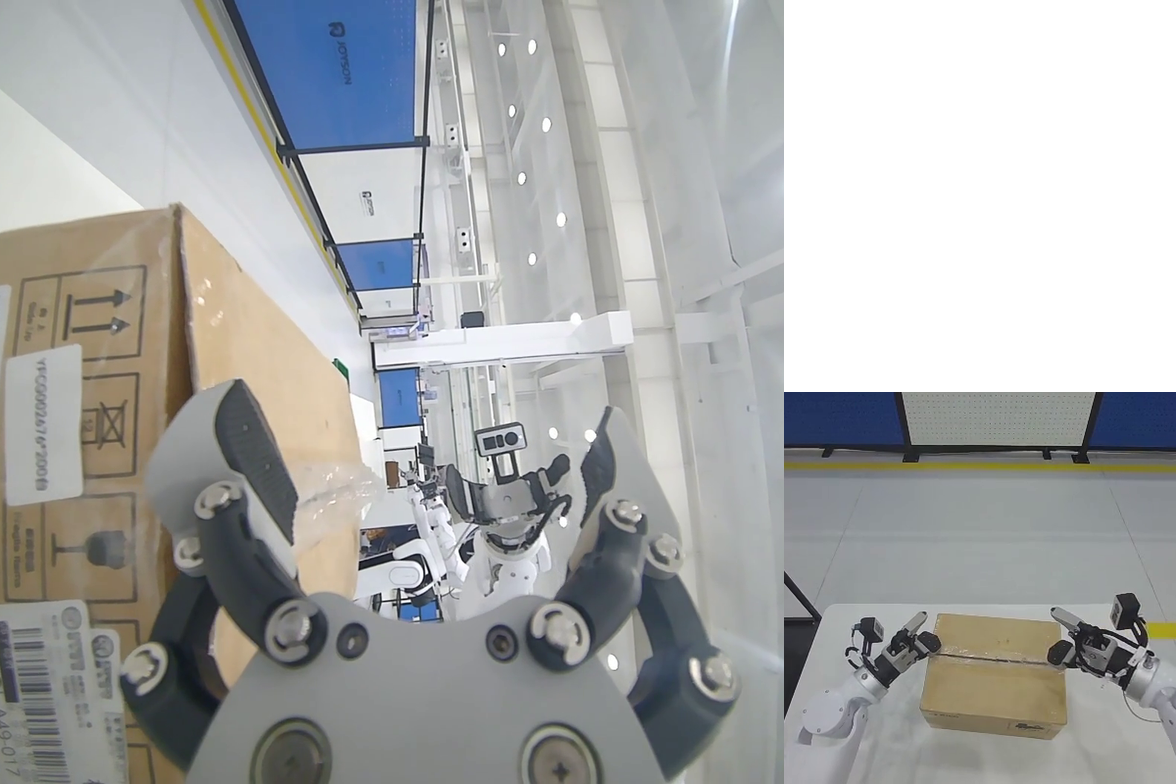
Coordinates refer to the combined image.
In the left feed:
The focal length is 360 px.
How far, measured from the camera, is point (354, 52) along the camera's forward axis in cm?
194.0

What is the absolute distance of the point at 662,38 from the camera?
151.60 inches

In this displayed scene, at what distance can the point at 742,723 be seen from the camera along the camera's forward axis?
3.16 meters

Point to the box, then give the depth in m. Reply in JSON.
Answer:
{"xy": [88, 311], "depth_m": 0.125}

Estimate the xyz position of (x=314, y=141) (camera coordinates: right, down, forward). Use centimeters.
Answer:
(-57.0, -182.5, 257.2)

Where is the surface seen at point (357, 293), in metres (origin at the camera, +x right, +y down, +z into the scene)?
(-0.496, -1.440, 5.243)

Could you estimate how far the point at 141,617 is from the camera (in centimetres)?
10.8

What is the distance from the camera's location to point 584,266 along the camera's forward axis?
538.6cm

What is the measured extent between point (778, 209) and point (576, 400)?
374.6 cm

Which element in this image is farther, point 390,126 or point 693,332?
point 693,332

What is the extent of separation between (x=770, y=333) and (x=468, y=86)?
6.93 meters

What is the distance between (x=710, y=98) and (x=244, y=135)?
510.1 cm

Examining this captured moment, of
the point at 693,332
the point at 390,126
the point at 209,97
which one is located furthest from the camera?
the point at 693,332

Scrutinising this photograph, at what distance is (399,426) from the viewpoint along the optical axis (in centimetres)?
665.7

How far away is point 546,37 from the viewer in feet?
17.21

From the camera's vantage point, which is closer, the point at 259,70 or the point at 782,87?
the point at 259,70

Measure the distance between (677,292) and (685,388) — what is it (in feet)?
4.22

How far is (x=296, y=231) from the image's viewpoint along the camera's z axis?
3.04 m
